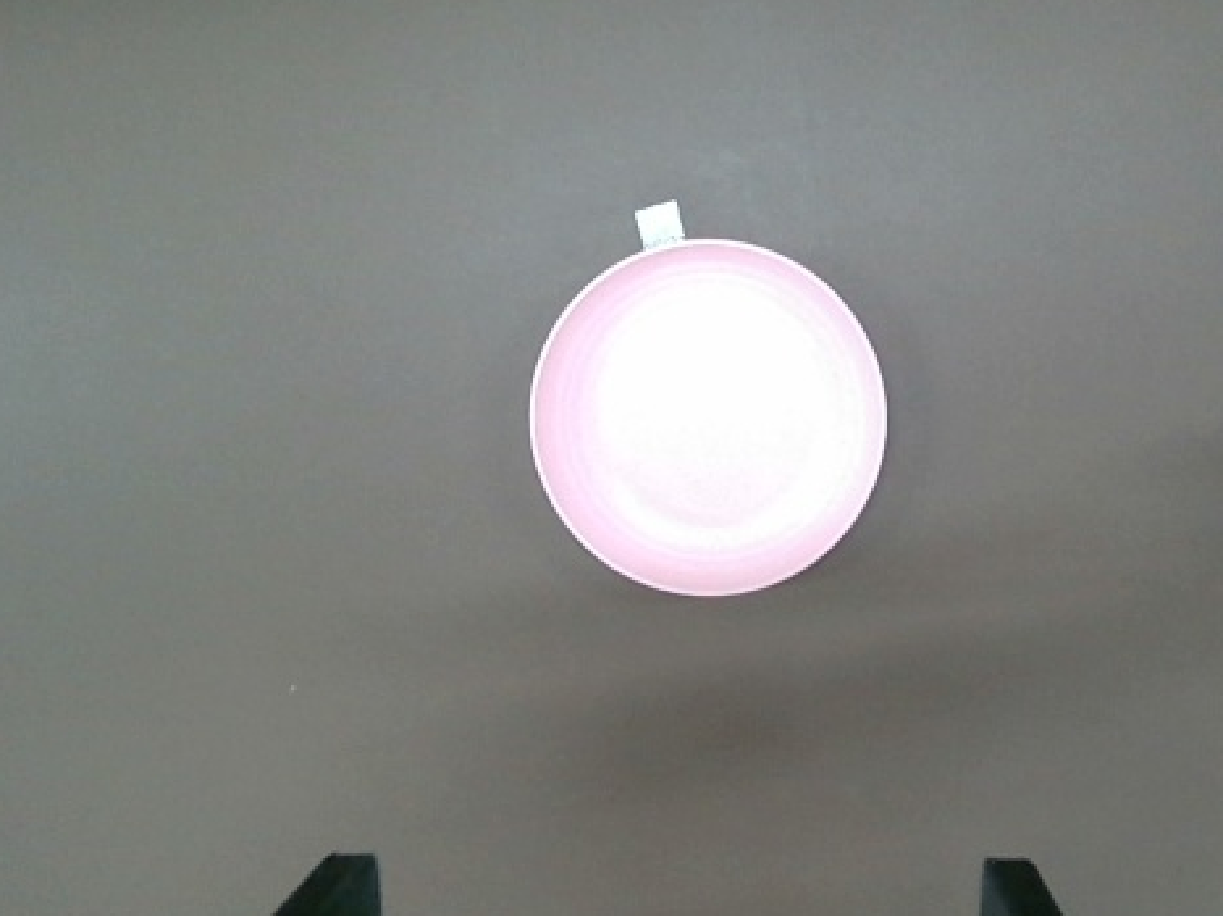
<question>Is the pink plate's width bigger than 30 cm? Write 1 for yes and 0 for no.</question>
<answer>0</answer>
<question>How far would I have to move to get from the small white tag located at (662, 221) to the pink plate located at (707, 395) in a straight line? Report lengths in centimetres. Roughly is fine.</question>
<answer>10</answer>
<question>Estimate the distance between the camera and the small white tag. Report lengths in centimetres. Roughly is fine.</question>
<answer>57</answer>
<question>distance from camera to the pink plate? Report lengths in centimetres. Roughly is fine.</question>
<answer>58</answer>
